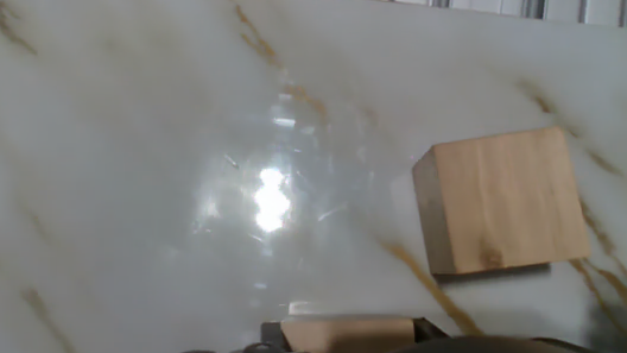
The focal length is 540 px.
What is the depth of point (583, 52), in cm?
25.4
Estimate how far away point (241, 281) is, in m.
0.257
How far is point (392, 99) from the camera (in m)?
0.260
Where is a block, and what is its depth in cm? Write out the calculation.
Position in the image: (493, 181)
Edges: (489, 137), (509, 266)
Span in the image = √((509 − 489)² + (266 − 137)²) = 131 px
Physical span ≈ 4.9 cm
Depth = focal length × physical span / span in the image = 540 × 4.9 / 131 = 20.2 cm
